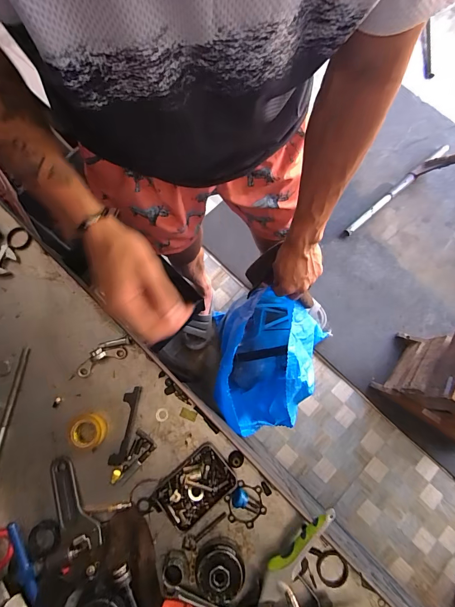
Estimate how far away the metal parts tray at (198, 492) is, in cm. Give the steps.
Opposite edges: (165, 513), (224, 460)
Real size ≈ 9.3 cm
Size in pixels = √((224 - 165)² + (513 - 460)²) = 79 px
Focal length ≈ 320 px
Depth = focal length · real size / size in pixels = 320 · 9.3 / 79 = 37.7 cm
